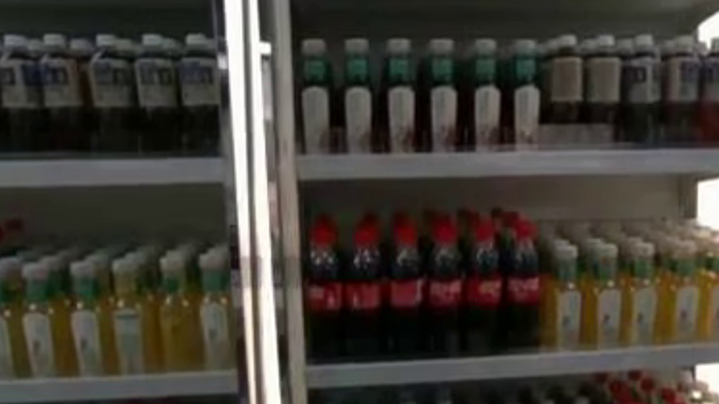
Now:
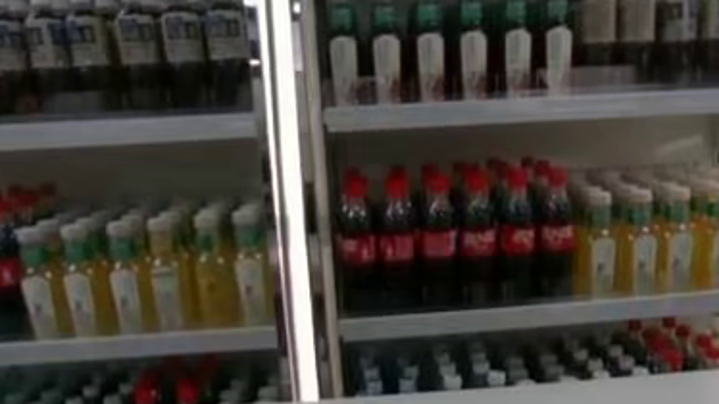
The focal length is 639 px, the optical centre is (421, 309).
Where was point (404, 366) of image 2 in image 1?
out of view
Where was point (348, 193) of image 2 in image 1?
[316, 240]
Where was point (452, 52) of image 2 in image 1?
[423, 106]
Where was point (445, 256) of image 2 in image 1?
[411, 305]
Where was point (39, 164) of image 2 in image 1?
[7, 200]
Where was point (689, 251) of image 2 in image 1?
[653, 306]
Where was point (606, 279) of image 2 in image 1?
[572, 332]
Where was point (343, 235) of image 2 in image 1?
[309, 282]
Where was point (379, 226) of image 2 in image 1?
[346, 273]
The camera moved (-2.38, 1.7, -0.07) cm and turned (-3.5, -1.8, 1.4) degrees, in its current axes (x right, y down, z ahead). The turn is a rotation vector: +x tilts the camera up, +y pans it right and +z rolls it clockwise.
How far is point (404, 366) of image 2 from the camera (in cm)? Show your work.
Match in image 1: out of view, so can't triangulate
Estimated depth ≈ 130.1 cm
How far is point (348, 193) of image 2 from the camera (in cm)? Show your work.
Match in image 1: (316, 240)
Lens distortion: small
With the camera's turn undone = (316, 240) rotated by (3.5, 1.8, -1.4) degrees = (334, 203)
Shift in x = 334 − 348 = -14 px
Pixels from centre = 334 − 421 = -87 px
Depth = (focal length × move right − pixels from centre × move ahead) / shift = (639 × (-2.38) − (-87) × (-0.07)) / (-14) = (-1520.82 − 6.09) / (-14) = -1526.91 / (-14) = 109.1 cm
